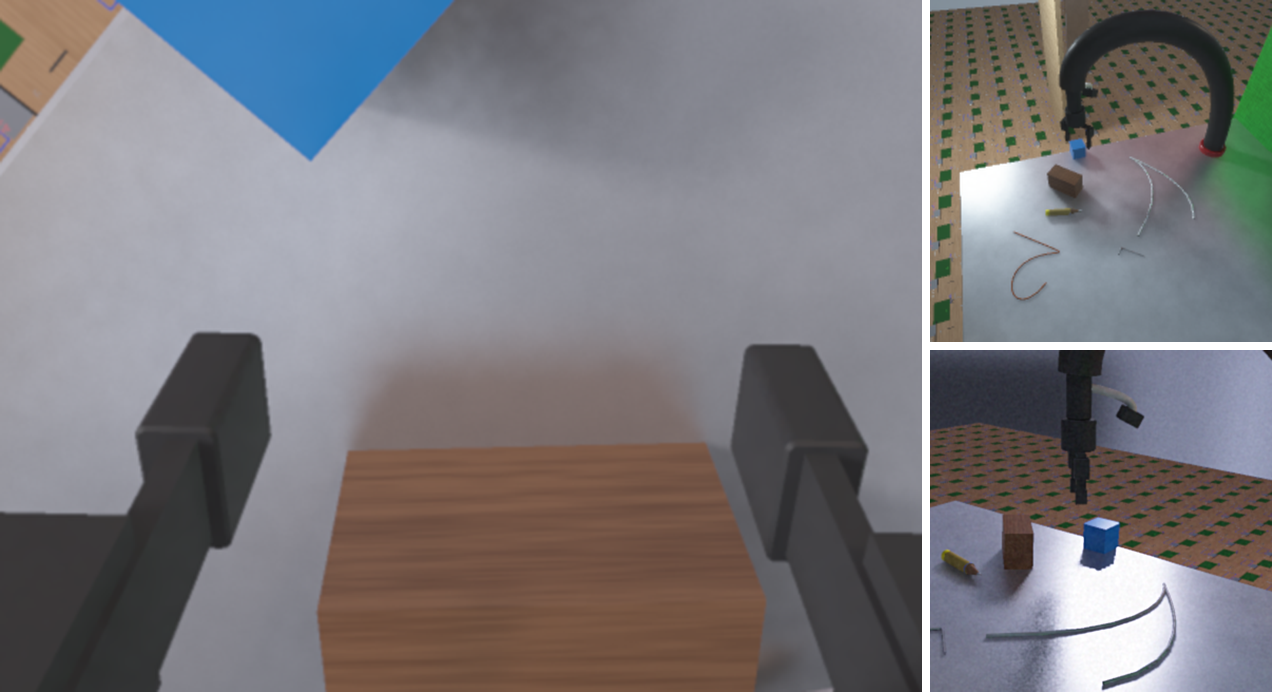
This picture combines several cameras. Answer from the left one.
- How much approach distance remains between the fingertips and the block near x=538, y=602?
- 41 mm along the approach axis.
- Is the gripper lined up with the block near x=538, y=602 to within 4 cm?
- No
